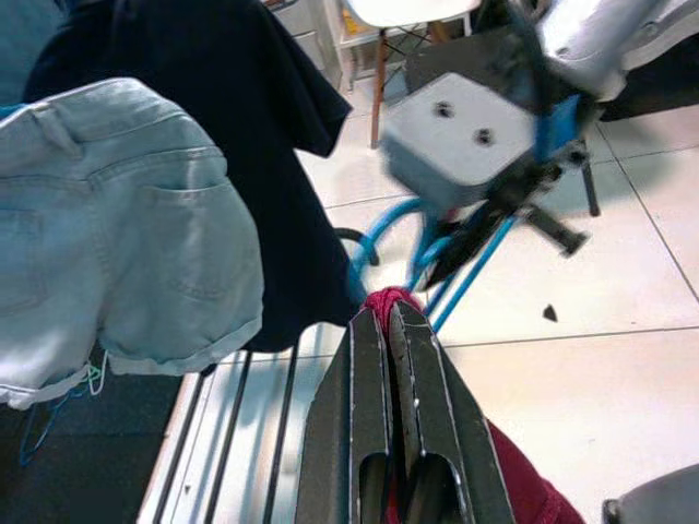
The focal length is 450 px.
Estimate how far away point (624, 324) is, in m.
0.935
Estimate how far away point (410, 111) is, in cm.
17.9
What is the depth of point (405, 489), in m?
0.066
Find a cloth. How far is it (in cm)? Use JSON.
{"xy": [129, 246], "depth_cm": 43.9}
